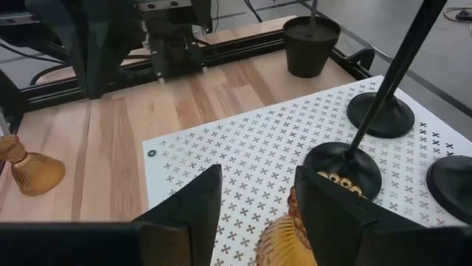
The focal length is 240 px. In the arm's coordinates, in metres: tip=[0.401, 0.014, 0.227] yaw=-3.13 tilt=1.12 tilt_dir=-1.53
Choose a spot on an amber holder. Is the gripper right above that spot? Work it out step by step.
Amber holder: at (284, 240)
Going straight down, the gripper lands at: (260, 244)
Offset right in the picture ≈ 0.014 m
Offset up in the picture ≈ -0.007 m
Picture right, in the arm's axes = (cos(yaw), sin(yaw)) = (cos(-3.13), sin(-3.13)) = (-1.000, -0.012)
Picture up, in the arm's axes = (-sin(yaw), cos(yaw)) = (0.012, -1.000)
Move = offset right × picture right + offset up × picture up = 0.014 × (-1.000, -0.012) + (-0.007) × (0.012, -1.000) = (-0.014, 0.007) m
New position = tip + move = (0.401, 0.014) + (-0.014, 0.007) = (0.387, 0.021) m
Distance to move = √((-0.014)² + 0.007²) = 0.016 m
Lined up (within 0.02 m)? 0.016 < 0.02, so yes
